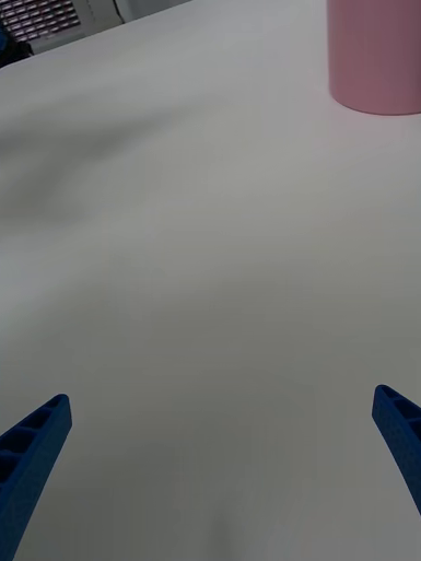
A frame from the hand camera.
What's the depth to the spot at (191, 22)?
Looks like 73.9 cm.
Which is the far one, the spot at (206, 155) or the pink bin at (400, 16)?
The spot at (206, 155) is further.
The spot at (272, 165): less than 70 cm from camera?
yep
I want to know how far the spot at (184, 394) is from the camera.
Its depth is about 27.2 cm.
